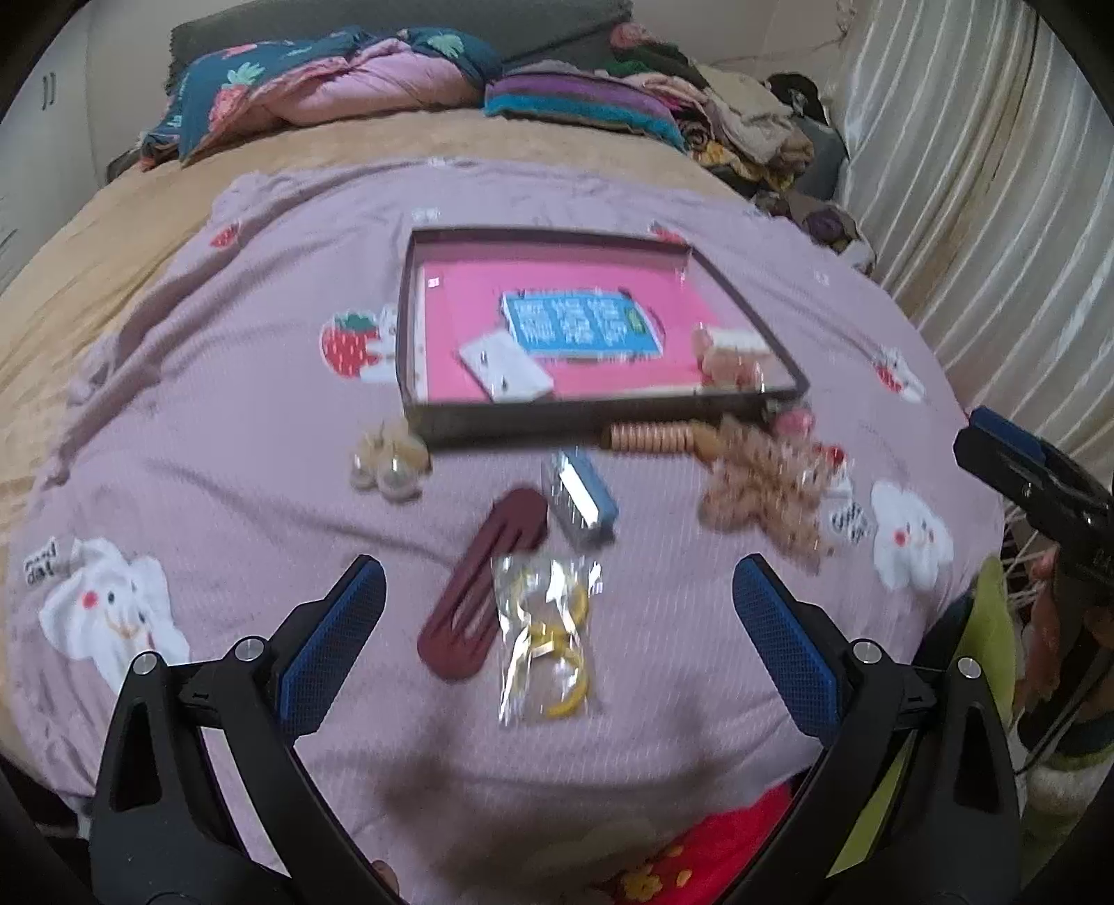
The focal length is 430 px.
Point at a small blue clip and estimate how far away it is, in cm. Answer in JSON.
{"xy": [581, 496], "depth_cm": 21.4}
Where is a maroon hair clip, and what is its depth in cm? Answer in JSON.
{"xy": [487, 577], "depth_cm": 20.5}
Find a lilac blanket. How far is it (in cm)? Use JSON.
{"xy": [208, 431], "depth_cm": 21.4}
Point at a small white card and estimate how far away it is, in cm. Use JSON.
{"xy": [505, 365], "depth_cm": 28.4}
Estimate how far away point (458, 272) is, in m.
0.366
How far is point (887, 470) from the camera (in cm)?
31.1
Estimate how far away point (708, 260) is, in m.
0.407
